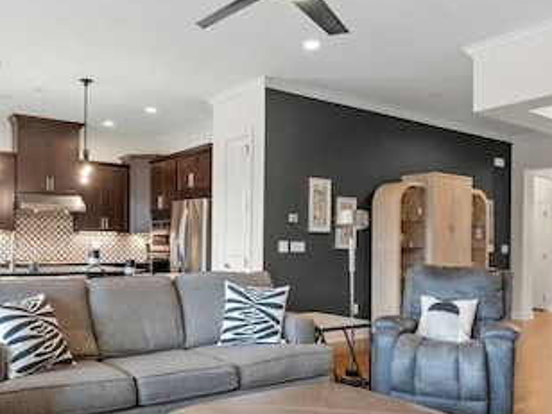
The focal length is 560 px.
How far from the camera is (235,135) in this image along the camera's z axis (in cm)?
601

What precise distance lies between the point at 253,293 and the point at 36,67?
10.5ft

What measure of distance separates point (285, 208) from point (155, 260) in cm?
292

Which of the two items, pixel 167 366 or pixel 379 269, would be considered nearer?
pixel 167 366

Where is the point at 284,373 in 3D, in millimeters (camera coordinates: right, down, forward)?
(47, 1027, 3353)

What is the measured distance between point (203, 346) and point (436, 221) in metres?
3.78

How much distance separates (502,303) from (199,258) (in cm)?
374

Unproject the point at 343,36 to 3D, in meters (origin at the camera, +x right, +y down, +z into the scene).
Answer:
(0.52, -1.31, 4.54)

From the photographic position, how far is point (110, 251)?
840 centimetres

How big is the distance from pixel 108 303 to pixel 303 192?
289cm

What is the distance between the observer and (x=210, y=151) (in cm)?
685

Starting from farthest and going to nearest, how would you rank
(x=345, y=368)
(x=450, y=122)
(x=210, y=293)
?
(x=450, y=122) → (x=345, y=368) → (x=210, y=293)

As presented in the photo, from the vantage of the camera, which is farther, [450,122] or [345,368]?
[450,122]

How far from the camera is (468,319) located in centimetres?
384

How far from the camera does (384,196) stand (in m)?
6.43

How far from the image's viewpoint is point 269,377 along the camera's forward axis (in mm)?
3276

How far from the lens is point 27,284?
129 inches

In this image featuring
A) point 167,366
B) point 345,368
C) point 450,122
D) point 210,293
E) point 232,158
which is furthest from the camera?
point 450,122

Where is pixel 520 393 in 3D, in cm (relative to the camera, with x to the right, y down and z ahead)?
(189, 145, 429)

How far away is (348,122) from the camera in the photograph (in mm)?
6391

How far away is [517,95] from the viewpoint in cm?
449

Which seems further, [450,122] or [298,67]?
[450,122]

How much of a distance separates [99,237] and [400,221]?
4478 millimetres
